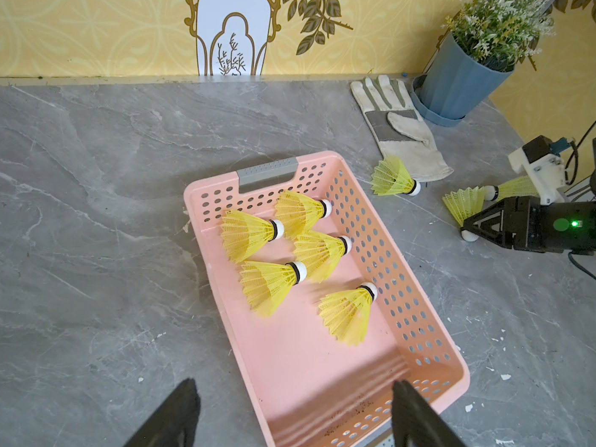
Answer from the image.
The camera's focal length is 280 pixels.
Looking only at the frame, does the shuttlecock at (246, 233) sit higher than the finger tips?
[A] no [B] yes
B
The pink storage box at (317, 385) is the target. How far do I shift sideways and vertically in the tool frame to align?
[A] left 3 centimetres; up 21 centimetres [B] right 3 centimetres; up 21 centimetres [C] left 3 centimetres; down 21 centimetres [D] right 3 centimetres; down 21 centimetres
D
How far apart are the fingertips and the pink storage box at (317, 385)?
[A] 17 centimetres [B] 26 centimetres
B
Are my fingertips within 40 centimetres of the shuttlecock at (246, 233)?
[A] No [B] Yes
B
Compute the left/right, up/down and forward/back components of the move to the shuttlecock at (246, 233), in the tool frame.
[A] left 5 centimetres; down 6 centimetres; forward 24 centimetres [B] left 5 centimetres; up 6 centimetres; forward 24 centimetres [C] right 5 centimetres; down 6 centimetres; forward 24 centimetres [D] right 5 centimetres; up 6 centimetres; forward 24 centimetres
A
